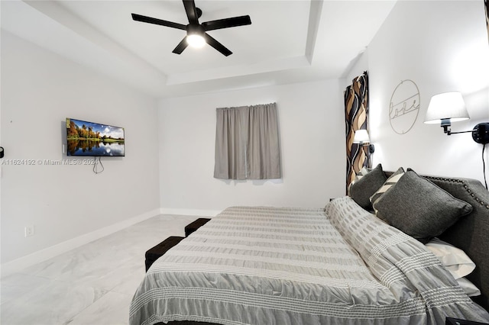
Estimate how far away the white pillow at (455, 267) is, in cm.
96.2
